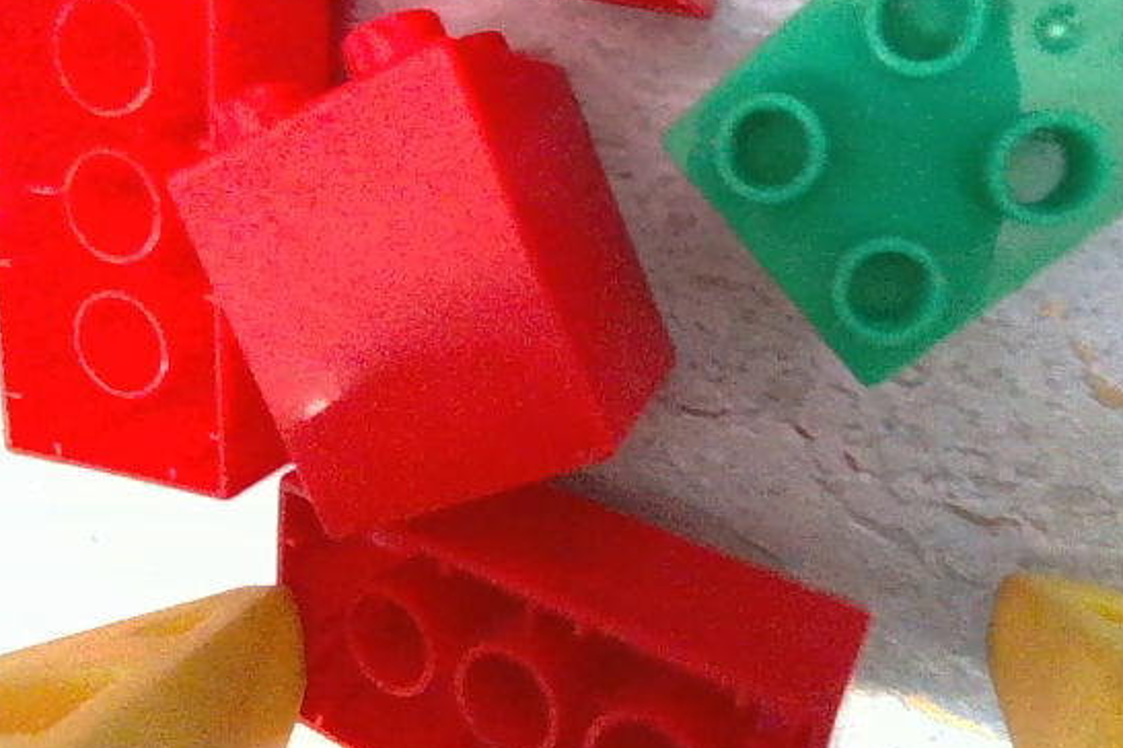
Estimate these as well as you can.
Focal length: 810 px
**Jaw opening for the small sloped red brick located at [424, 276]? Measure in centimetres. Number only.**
4.1

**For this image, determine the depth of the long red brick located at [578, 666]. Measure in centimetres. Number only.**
8.2

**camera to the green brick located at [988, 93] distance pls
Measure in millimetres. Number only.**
68

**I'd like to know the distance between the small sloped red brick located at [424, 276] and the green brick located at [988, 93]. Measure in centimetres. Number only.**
5.1

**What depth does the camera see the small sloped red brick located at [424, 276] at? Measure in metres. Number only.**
0.070

